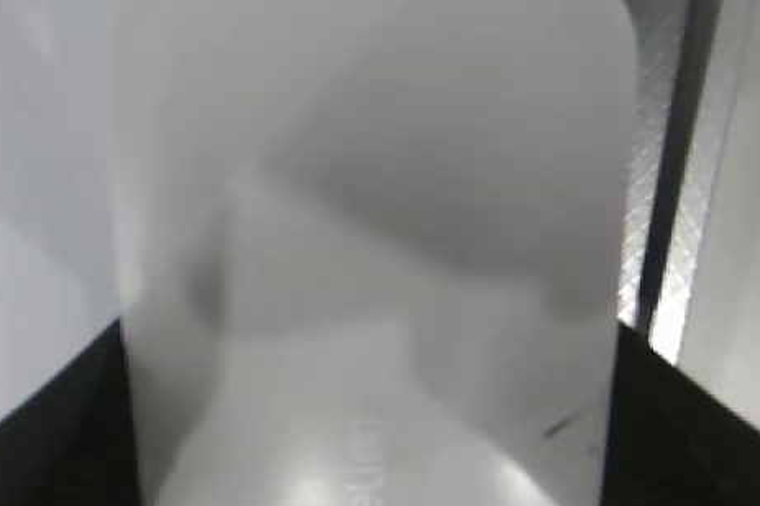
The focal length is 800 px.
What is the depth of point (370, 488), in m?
0.099
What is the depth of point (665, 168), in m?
0.122
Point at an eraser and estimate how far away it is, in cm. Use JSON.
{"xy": [371, 158], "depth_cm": 8.5}
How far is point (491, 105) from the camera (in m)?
0.082
